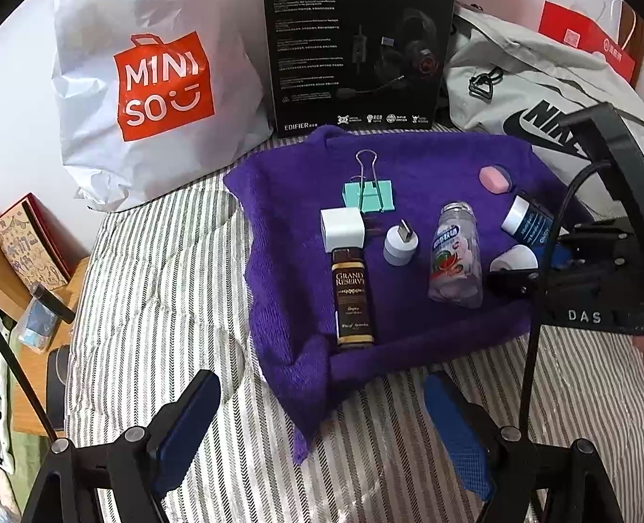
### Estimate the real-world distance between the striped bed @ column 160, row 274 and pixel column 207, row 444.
roughly 14.9 cm

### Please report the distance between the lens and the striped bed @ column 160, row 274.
roughly 22.8 cm

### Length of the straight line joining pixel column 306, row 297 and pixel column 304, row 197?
roughly 10.2 cm

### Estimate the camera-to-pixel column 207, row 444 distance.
roughly 14.6 cm

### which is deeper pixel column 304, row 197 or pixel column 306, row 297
pixel column 304, row 197

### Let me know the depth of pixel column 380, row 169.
roughly 28.3 cm

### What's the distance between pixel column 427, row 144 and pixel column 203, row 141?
roughly 22.7 cm

